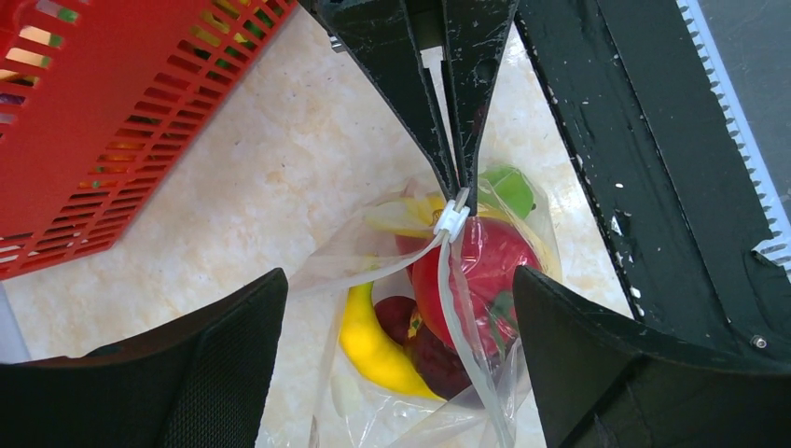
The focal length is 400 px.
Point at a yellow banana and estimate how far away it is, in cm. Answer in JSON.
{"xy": [377, 357], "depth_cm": 28.5}
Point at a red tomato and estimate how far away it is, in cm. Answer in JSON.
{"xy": [495, 247], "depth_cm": 21.6}
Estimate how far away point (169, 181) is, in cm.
45.6
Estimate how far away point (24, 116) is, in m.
0.257
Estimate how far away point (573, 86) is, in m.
0.353
